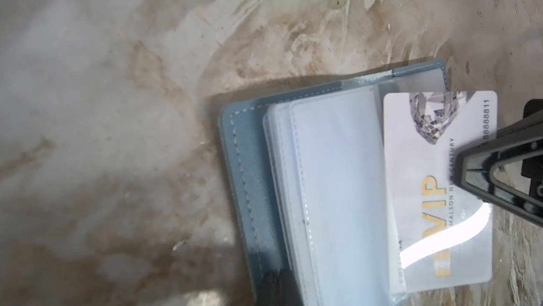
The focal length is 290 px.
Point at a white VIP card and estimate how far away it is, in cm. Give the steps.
Location: (433, 123)
Opposite edges: (439, 92), (443, 287)
Apparent span = sqrt((443 - 439)**2 + (287 - 92)**2) = 195 px
True span ~ 8.0 cm
Distance from the camera = focal length * true span / apparent span = 290 * 8.0 / 195 = 11.9 cm
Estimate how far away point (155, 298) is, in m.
0.078
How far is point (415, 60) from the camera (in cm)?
16.9
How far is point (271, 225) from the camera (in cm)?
9.2
